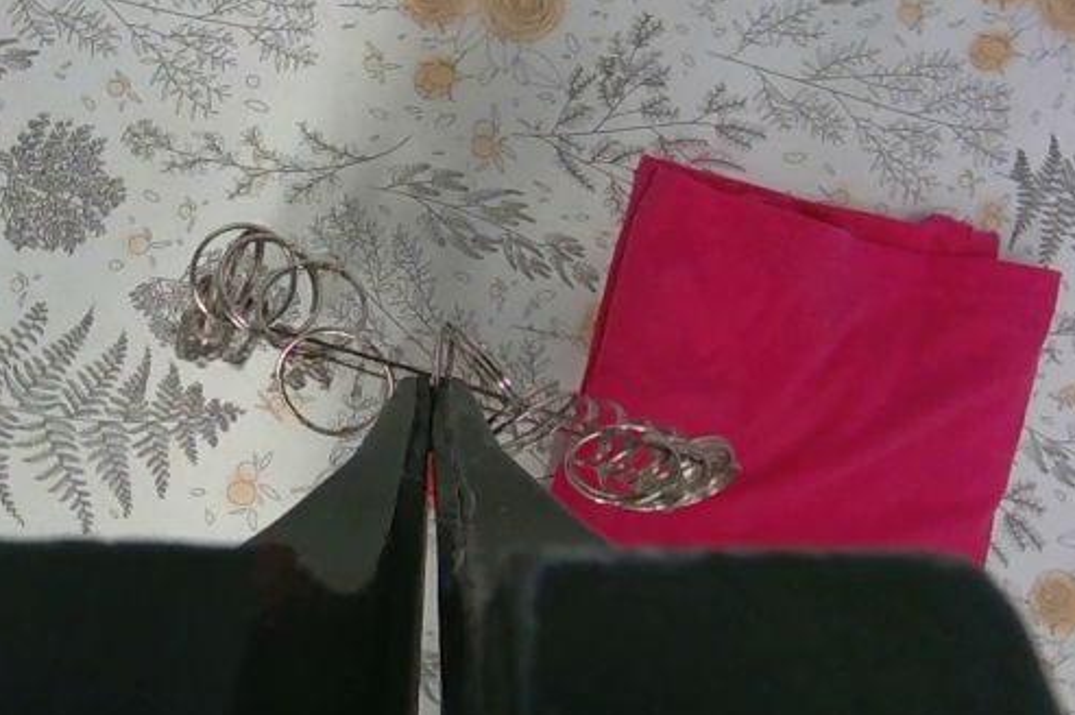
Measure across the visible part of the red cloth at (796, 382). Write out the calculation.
Physical span ≈ 20.5 cm
Edge pixels: (593, 342), (1021, 428)
Apparent span = √((1021 − 593)² + (428 − 342)²) = 437 px
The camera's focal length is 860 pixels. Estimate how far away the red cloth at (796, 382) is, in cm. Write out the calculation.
Distance = focal length × physical span ÷ apparent span = 860 × 20.5 ÷ 437 = 40.3 cm
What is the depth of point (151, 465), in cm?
38.7
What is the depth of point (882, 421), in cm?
38.6
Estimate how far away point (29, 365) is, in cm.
38.4
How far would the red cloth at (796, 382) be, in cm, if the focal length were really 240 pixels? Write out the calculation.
Distance = focal length × physical span ÷ apparent span = 240 × 20.5 ÷ 437 = 11.3 cm
